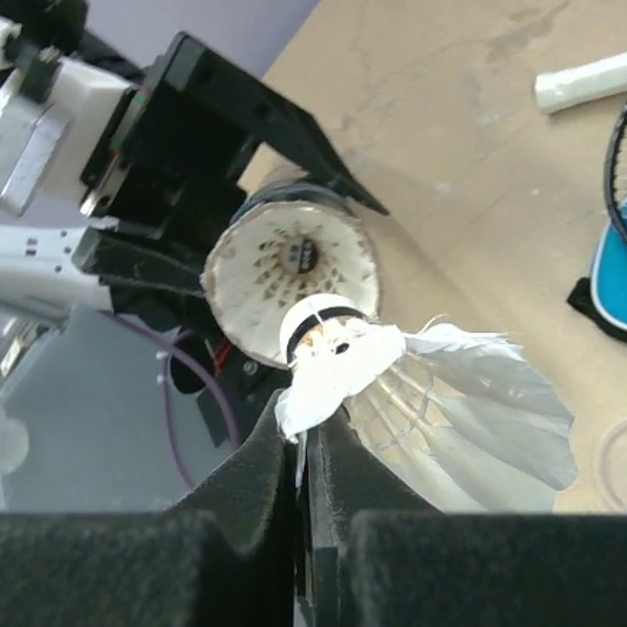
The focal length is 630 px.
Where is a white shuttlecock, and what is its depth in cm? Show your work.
Location: (291, 253)
Edges: (217, 318), (363, 232)
Size in the image = √((363 - 217)² + (318 - 232)²) = 169 px
True size ≈ 6.5 cm
Depth = focal length · true size / size in the image = 630 · 6.5 / 169 = 24.2 cm
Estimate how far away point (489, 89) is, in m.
0.524
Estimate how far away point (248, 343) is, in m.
0.247
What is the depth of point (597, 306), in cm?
39.2
